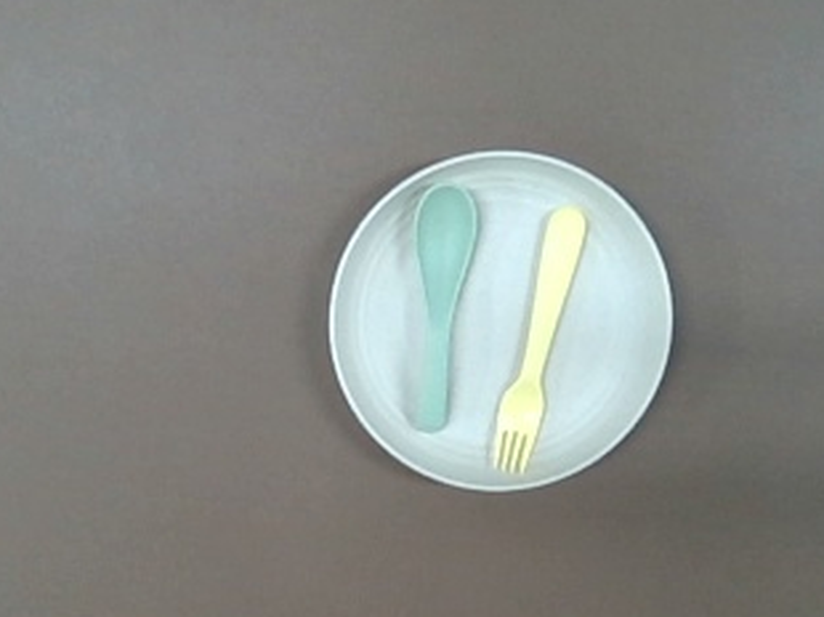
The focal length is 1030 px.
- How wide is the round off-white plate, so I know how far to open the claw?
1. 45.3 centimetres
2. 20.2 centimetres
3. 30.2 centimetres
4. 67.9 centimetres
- 2
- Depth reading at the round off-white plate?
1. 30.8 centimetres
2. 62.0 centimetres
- 2
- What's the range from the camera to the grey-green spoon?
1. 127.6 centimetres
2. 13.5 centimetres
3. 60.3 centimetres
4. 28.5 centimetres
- 3
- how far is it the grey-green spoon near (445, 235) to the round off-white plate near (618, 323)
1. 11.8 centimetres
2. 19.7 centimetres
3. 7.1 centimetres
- 1
